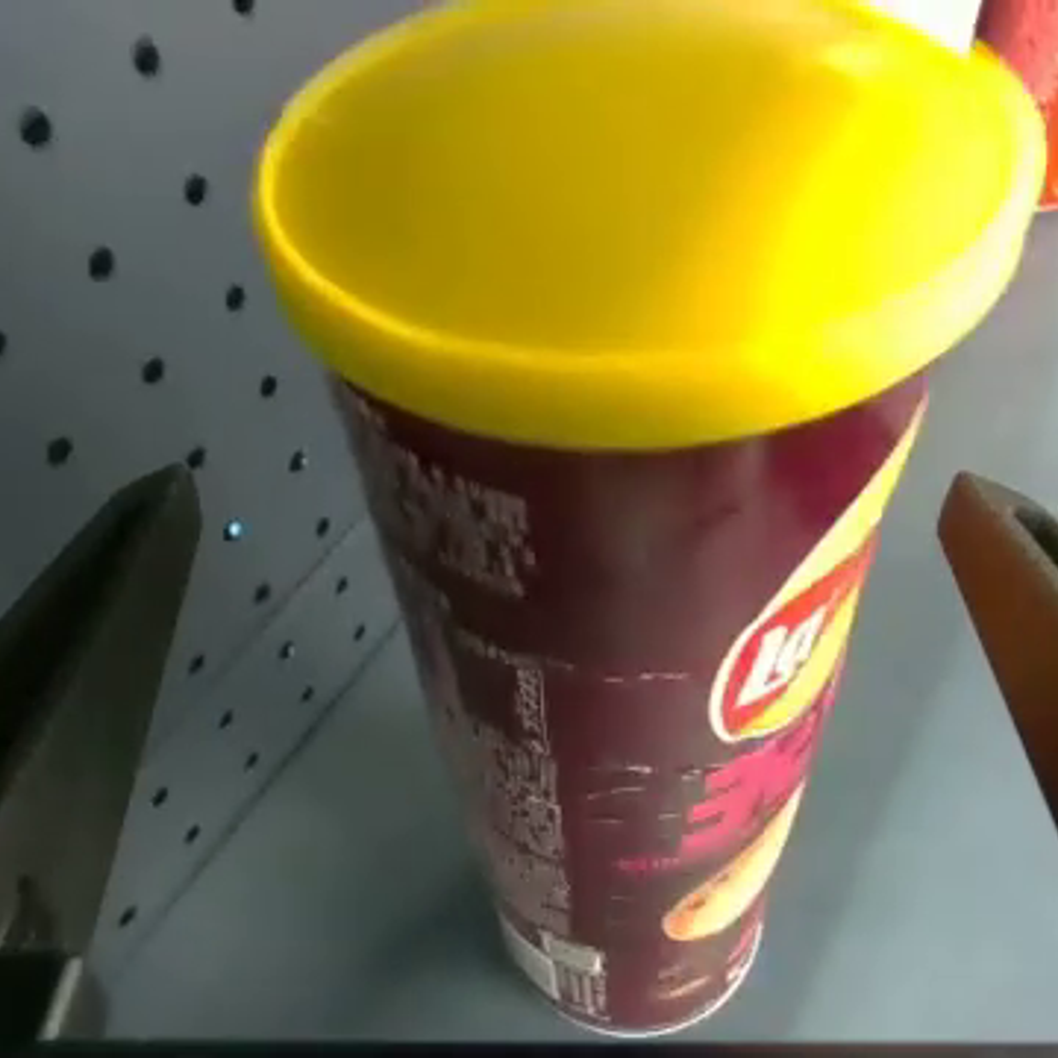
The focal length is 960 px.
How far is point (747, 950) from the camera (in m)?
0.210
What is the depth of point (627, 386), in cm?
7.5
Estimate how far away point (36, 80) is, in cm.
16.6
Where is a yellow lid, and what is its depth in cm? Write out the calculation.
Pixel: (645, 216)
Opposite edges: (260, 224), (1024, 224)
Apparent size = 1024 − 260 = 764 px
Physical size ≈ 6.5 cm
Depth = focal length × physical size ÷ apparent size = 960 × 6.5 ÷ 764 = 8.2 cm
